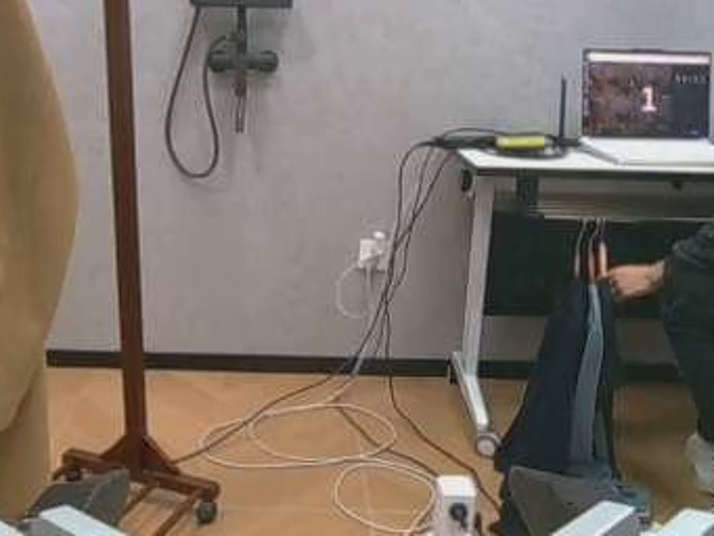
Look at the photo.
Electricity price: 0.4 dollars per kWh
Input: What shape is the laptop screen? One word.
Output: Rectangular
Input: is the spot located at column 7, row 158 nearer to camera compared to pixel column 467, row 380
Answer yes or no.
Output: Yes.
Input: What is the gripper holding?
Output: The gripper doesn't appear to be holding anything.
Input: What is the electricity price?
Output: The electricity price is 0.4 dollars per kWh.
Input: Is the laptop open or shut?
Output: Open
